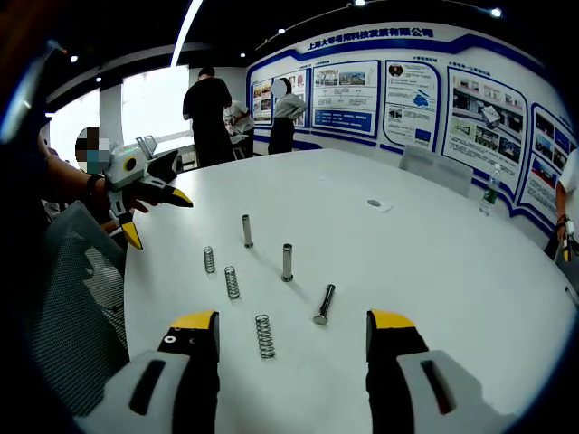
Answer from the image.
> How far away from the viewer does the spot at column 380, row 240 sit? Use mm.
Its depth is about 344 mm.
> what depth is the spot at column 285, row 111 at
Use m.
About 2.222 m.
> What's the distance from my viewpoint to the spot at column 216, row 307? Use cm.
About 21.2 cm from the camera.
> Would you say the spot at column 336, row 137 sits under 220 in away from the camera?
yes
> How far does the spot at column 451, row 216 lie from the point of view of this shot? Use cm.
The spot at column 451, row 216 sits about 44.8 cm away.
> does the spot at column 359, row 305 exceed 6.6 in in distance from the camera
yes
